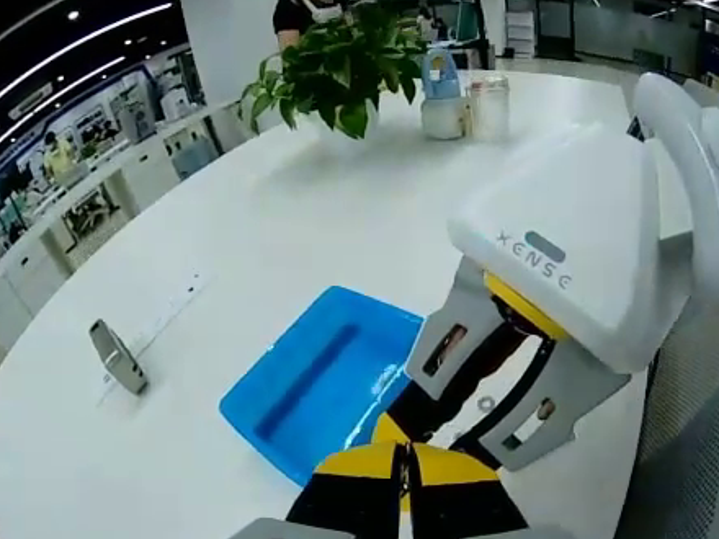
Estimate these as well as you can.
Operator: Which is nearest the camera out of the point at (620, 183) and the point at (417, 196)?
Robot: point at (620, 183)
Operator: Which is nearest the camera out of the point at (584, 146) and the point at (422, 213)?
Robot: point at (584, 146)
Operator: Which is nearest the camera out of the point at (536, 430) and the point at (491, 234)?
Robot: point at (491, 234)
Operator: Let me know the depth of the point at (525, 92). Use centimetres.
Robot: 96.9
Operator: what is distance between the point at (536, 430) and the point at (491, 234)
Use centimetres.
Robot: 9.3
